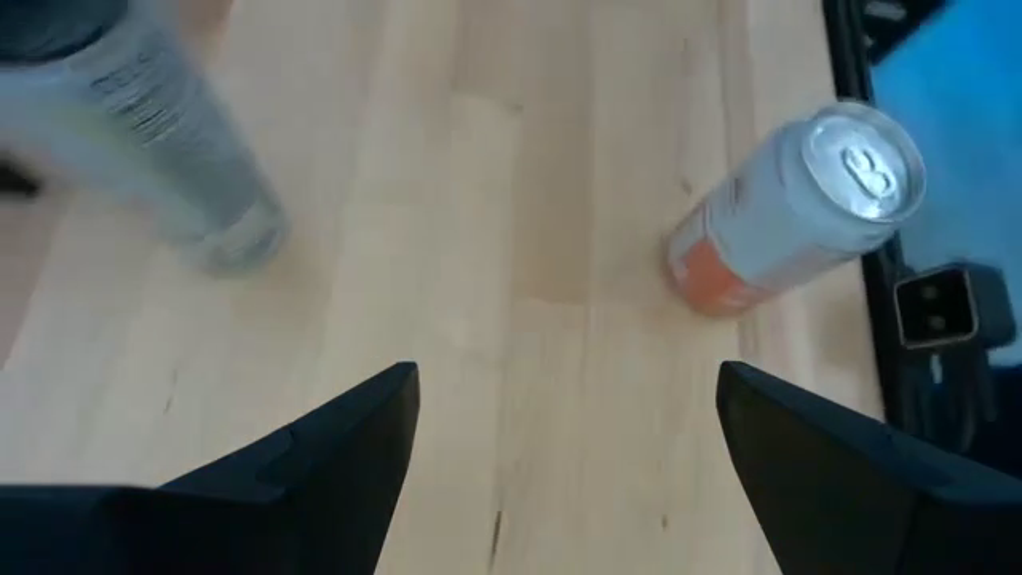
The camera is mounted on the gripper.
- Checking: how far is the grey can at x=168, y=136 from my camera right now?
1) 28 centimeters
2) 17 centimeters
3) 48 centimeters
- 2
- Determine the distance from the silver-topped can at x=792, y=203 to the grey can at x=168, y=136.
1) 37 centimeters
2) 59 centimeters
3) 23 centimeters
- 3
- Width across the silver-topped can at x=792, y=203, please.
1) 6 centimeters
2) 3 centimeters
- 1
